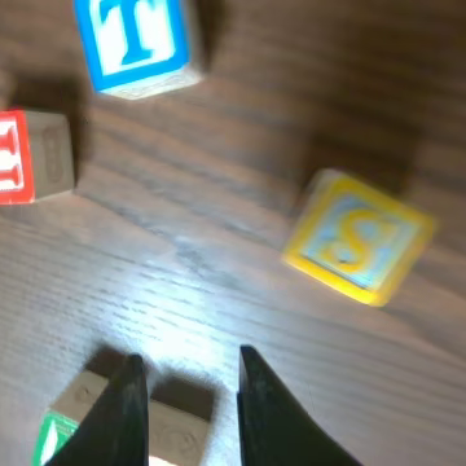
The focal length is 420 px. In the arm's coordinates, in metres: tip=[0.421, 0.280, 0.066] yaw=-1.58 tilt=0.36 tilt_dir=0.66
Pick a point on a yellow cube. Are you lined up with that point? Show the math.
Yellow cube: at (360, 237)
Spot straight below the gripper: (221, 294)
Offset right in the image: about 0.044 m
Offset up in the image: about 0.029 m
Image right, in the arm's axes = (cos(yaw), sin(yaw)) = (cos(-1.58), sin(-1.58)) = (-0.009, -1.000)
Image up, in the arm's axes = (-sin(yaw), cos(yaw)) = (1.000, -0.009)
Move = offset right * image right + offset up * image up = 0.044 * (-0.009, -1.000) + 0.029 * (1.000, -0.009) = (0.029, -0.044) m
New position = tip + move = (0.421, 0.280) + (0.029, -0.044) = (0.450, 0.236) m
Distance to move = sqrt(0.029^2 + (-0.044)^2) = 0.053 m
Lined up (within 0.02 m)? 0.053 >= 0.02, so no
